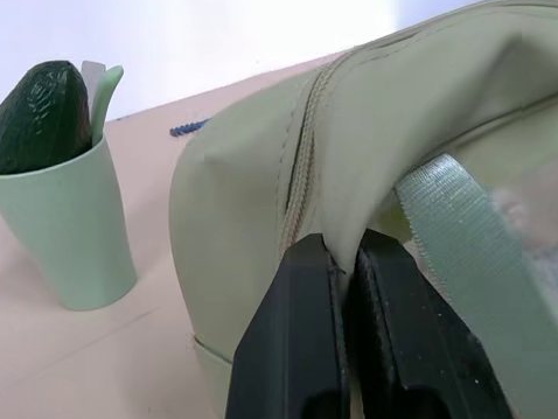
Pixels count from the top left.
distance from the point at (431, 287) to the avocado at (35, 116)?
About 248 mm.
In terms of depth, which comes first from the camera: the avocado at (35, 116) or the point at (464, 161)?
The point at (464, 161).
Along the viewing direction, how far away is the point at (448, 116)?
About 100 mm.
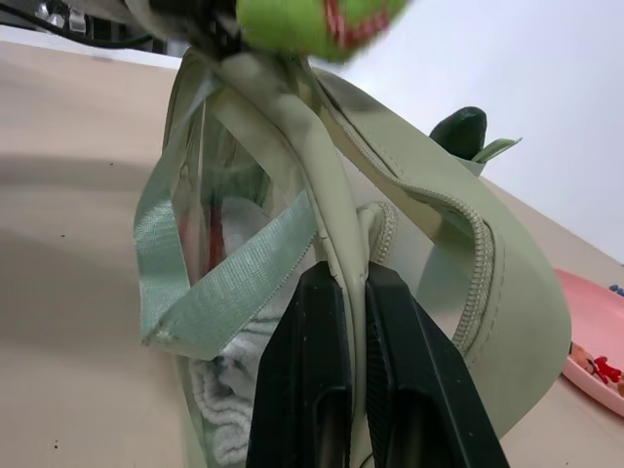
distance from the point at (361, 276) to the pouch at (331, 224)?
About 15 mm.
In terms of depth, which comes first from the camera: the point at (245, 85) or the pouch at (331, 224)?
The pouch at (331, 224).
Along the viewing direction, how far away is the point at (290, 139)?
About 113 mm.
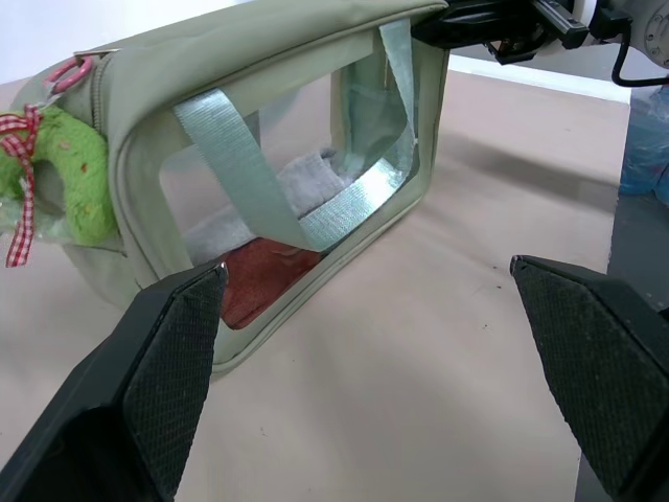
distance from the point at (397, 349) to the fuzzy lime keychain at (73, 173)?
About 184 mm.
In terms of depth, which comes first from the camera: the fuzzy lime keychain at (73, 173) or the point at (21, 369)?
The fuzzy lime keychain at (73, 173).
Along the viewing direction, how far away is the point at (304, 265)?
About 279 mm.
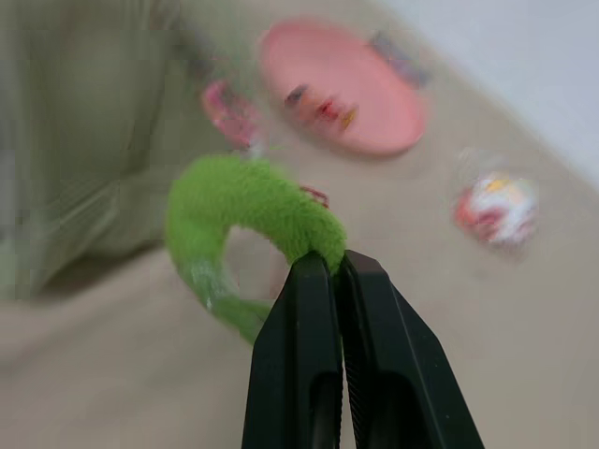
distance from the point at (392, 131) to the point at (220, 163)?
About 344 mm.
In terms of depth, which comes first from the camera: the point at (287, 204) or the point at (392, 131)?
The point at (287, 204).
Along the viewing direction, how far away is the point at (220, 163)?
About 103 mm.
